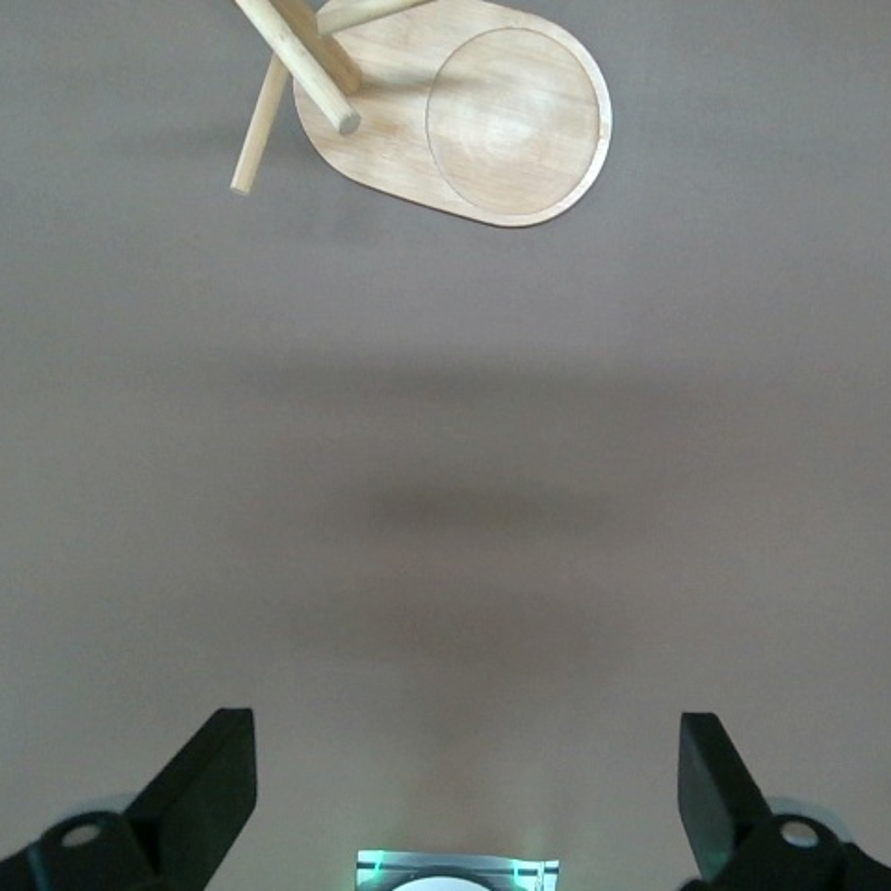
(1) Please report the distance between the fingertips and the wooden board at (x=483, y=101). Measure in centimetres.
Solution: 44.2 centimeters
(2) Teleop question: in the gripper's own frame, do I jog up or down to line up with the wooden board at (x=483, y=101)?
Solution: up
